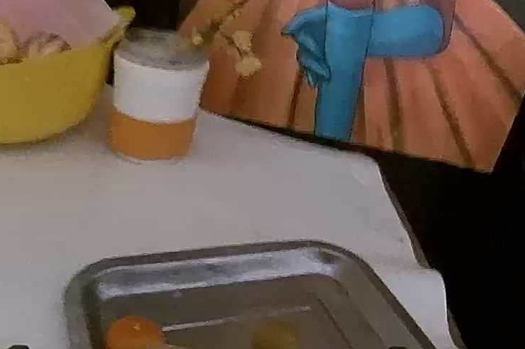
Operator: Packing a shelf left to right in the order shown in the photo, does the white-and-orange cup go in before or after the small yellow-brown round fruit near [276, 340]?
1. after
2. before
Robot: 2. before
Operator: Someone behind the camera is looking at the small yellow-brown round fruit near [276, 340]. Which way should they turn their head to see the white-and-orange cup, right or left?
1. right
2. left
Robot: 2. left
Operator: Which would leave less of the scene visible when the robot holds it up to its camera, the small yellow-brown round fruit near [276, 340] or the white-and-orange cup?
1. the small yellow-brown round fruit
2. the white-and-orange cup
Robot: 2. the white-and-orange cup
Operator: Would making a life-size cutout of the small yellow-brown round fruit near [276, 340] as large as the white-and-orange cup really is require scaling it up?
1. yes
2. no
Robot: 1. yes
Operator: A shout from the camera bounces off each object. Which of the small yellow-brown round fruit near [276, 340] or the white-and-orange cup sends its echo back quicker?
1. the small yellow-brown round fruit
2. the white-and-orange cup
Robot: 1. the small yellow-brown round fruit
